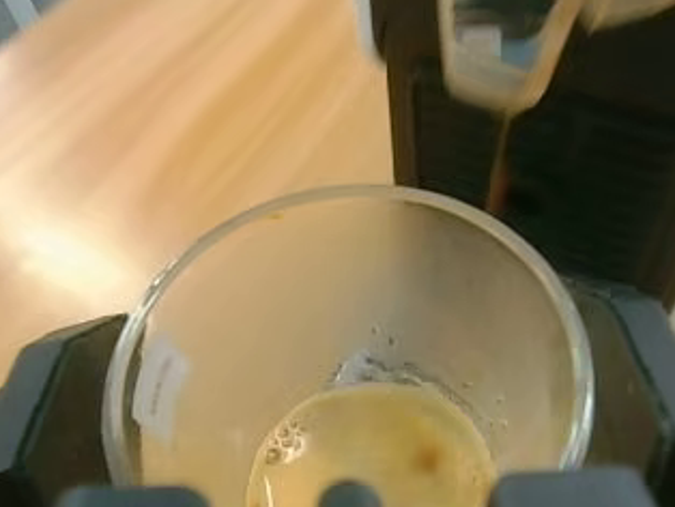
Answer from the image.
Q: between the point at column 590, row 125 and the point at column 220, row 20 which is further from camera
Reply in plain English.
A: Ranking the point at column 590, row 125 and the point at column 220, row 20 by depth, the farther comes out as the point at column 220, row 20.
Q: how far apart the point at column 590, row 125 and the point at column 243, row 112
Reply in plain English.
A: The distance separating the point at column 590, row 125 and the point at column 243, row 112 is roughly 23.2 cm.
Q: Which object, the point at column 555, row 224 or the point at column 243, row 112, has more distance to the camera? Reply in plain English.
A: In terms of distance to the camera, between the point at column 555, row 224 and the point at column 243, row 112 the larger belongs to the point at column 243, row 112.
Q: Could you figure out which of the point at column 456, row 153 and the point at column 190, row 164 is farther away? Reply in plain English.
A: Checking the point at column 456, row 153 against the point at column 190, row 164, the farther from the camera turns out to be the point at column 190, row 164.
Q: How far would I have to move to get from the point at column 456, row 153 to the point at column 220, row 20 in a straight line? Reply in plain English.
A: The point at column 456, row 153 and the point at column 220, row 20 sit about 27.9 cm from each other.
